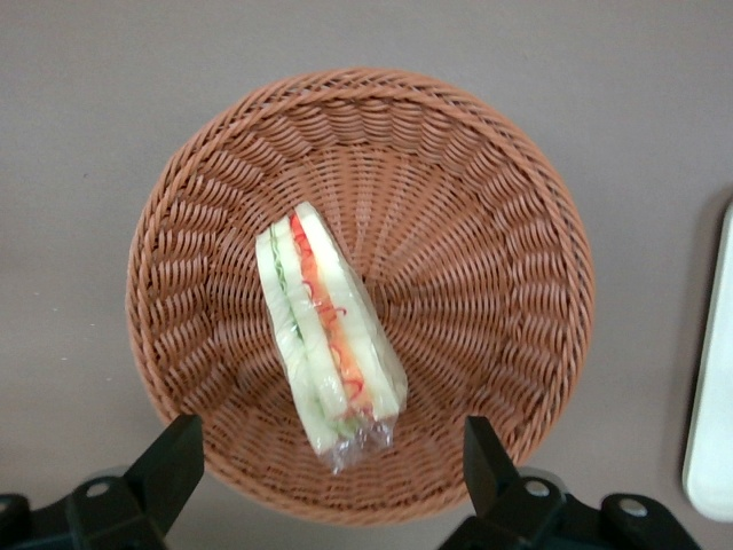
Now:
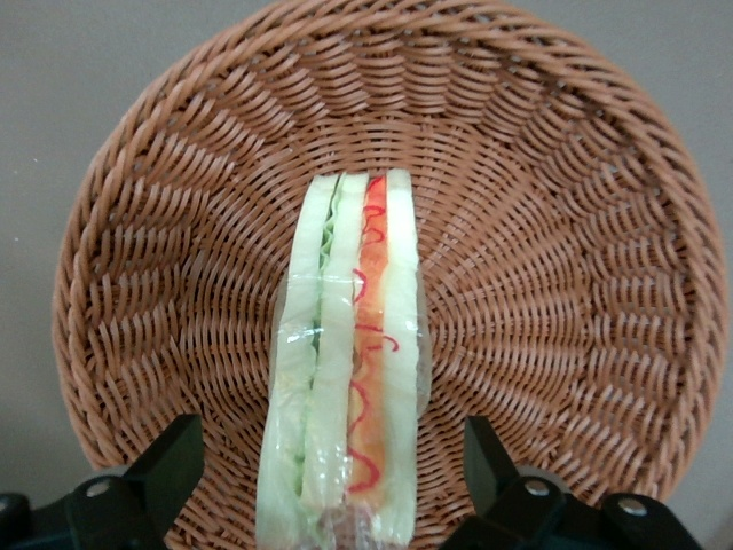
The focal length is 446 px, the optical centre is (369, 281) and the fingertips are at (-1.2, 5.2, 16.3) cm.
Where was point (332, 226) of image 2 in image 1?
[279, 262]
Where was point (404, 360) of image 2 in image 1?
[353, 316]
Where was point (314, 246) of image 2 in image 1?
[274, 281]
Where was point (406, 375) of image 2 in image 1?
[356, 324]
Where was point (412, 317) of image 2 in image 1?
[348, 289]
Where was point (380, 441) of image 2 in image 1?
[356, 367]
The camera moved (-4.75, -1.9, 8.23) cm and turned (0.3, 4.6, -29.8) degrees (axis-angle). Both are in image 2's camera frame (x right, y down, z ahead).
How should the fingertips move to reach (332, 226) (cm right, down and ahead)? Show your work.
In image 1: (279, 262)
Lens distortion: small
With the camera's turn undone = (279, 262) rotated by (-0.3, -4.6, 29.8) degrees = (264, 212)
Disparity in x = 264 − 332 = -68 px
Pixels from centre = 264 − 369 = -105 px
Depth = (focal length × move right − pixels from centre × move ahead) ÷ disparity = (446 × (-4.75) − (-105) × 8.23) ÷ (-68) = (-2118.5 − (-864.15)) ÷ (-68) = -1254.35 ÷ (-68) = 18.4 cm
Right of the camera = (x − centre x) × depth ÷ focal length = (332 − 369) × 18.4 ÷ 446 = -1.5 cm
Down from the camera = (y − centre y) × depth ÷ focal length = (226 − 281) × 18.4 ÷ 446 = -2.3 cm
From the fingertips = (right, down, depth) − fingertips = (-1.5, -2.3, 18.4) − (-1.2, 5.2, 16.3) = (-0.3, -7.5, 2.1) cm
Between the fingers? no
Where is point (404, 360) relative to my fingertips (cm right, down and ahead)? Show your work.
In image 1: (353, 316)
Lens distortion: small
With the camera's turn undone = (353, 316) rotated by (-0.3, -4.6, 29.8) degrees = (303, 297)
Disparity in x = 303 − 404 = -101 px
Pixels from centre = 303 − 369 = -66 px
Depth = (focal length × move right − pixels from centre × move ahead) ÷ disparity = (446 × (-4.75) − (-66) × 8.23) ÷ (-101) = (-2118.5 − (-543.18)) ÷ (-101) = -1575.32 ÷ (-101) = 15.6 cm
Right of the camera = (x − centre x) × depth ÷ focal length = (404 − 369) × 15.6 ÷ 446 = 1.2 cm
Down from the camera = (y − centre y) × depth ÷ focal length = (360 − 281) × 15.6 ÷ 446 = 2.8 cm
From the fingertips = (right, down, depth) − fingertips = (1.2, 2.8, 15.6) − (-1.2, 5.2, 16.3) = (2.4, -2.4, -0.7) cm
Between the fingers? no
